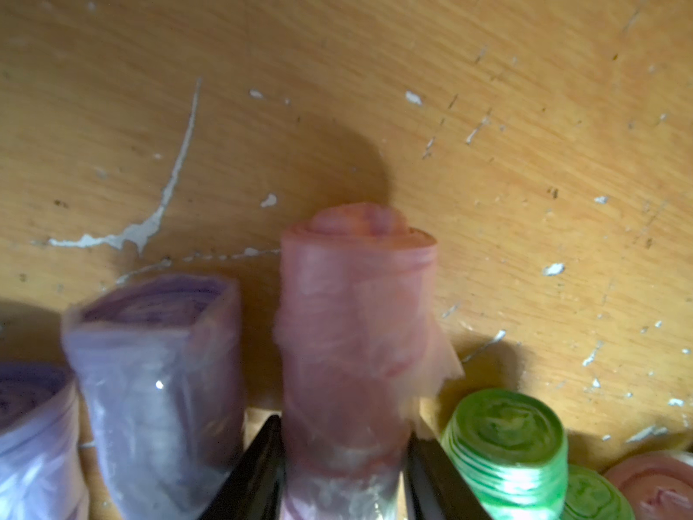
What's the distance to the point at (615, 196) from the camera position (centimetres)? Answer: 10.0 cm
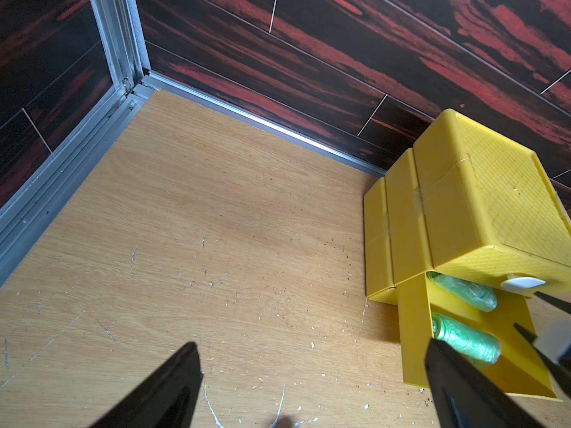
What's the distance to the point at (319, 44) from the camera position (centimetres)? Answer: 37.3 cm
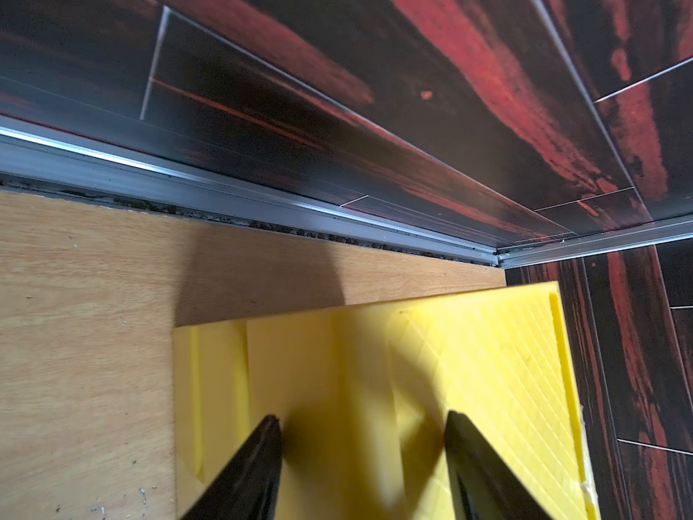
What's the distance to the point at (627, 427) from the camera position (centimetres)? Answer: 51.8 cm
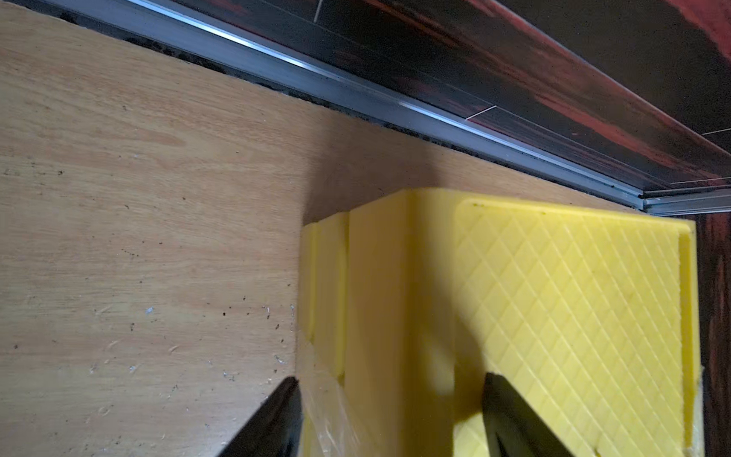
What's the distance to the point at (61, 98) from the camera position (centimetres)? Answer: 23.2 cm
